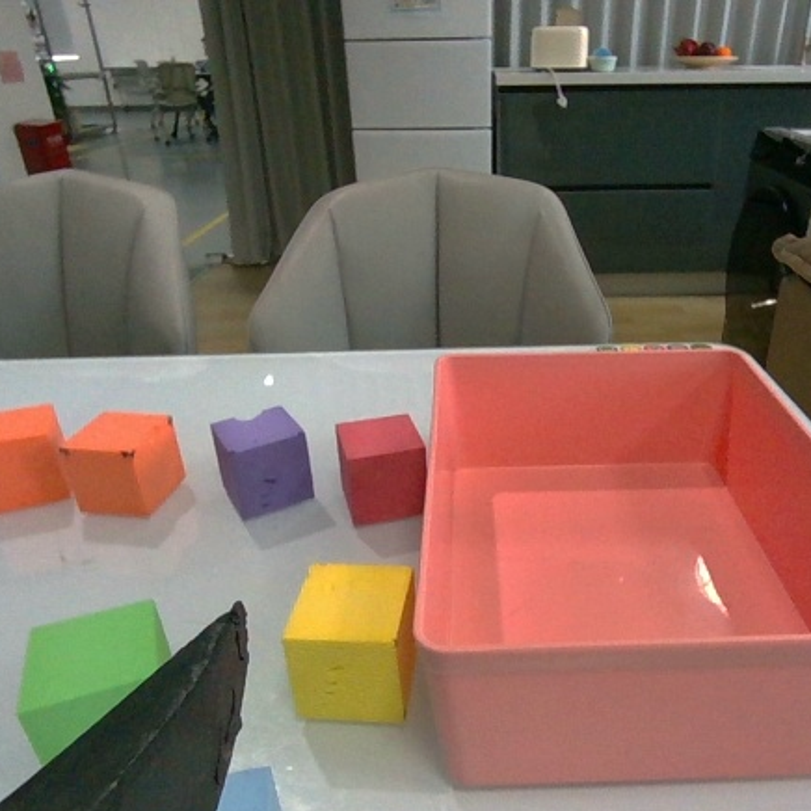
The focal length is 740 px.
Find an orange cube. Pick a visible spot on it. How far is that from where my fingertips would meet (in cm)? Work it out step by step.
Where the fingertips would meet: at (522, 621), depth ≈ 10.0 cm
Orange cube: at (121, 464), depth ≈ 55.8 cm
Forward = object depth - fingertip depth = 55.8 - 10.0 = 45.8 cm
Right of the fingertips ≈ -26.7 cm
Down from the fingertips ≈ -1.6 cm
Distance = √(forward² + right² + down²) = √(45.8² + (-26.7)² + (-1.6)²) = 53.0 cm
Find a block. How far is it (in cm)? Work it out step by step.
Location: (348, 631)
Edges: (346, 721), (351, 567)
Size in pixels = √((351 - 346)² + (721 - 567)²) = 154 px
True size ≈ 8.3 cm
Distance from the camera = focal length × true size / size in pixels = 740 × 8.3 / 154 = 39.9 cm
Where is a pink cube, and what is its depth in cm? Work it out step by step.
Location: (382, 451)
Edges: (377, 419), (390, 519)
Size in pixels = √((390 - 377)² + (519 - 419)²) = 101 px
True size ≈ 7.8 cm
Distance from the camera = focal length × true size / size in pixels = 740 × 7.8 / 101 = 57.1 cm
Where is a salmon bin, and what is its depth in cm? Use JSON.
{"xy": [655, 558], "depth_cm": 52.6}
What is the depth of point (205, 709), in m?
0.085
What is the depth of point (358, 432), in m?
0.571
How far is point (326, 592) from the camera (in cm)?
40.7
